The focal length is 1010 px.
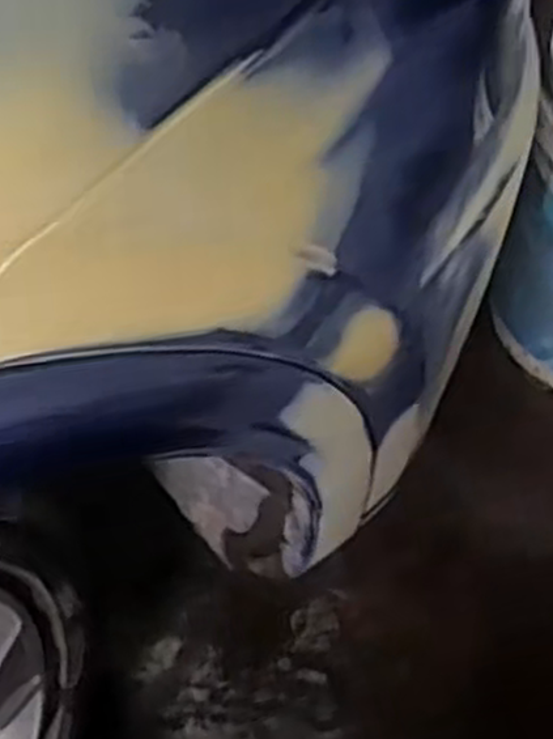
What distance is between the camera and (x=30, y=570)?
1.910ft

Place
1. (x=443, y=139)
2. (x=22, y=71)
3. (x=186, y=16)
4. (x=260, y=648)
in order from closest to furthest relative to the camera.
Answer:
(x=22, y=71), (x=186, y=16), (x=443, y=139), (x=260, y=648)

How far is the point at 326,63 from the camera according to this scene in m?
0.302

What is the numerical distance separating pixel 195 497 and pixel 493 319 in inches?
20.43

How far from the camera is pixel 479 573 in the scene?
1036mm

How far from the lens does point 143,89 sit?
24.3 centimetres

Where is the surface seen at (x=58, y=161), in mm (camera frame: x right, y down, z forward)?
(-49, -46, 231)

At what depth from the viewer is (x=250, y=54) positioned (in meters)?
0.271

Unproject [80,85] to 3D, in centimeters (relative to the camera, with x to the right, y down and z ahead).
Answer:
(-4.3, -6.3, 22.9)

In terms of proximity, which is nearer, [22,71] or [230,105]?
[22,71]

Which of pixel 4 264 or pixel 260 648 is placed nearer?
pixel 4 264

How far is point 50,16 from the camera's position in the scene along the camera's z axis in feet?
0.716

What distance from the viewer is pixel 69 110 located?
0.229 m

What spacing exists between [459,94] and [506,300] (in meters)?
0.720

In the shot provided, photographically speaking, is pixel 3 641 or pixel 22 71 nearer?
pixel 22 71

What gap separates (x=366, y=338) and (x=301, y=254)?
103 millimetres

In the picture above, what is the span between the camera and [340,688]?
963 mm

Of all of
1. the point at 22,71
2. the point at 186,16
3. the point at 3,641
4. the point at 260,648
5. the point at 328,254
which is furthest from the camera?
the point at 260,648

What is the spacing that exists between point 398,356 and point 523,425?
0.623m

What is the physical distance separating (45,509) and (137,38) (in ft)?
1.210

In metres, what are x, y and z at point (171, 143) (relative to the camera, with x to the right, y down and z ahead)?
(-0.026, -0.057, 0.258)

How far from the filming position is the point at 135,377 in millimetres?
298

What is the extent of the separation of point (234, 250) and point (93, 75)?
0.267 feet
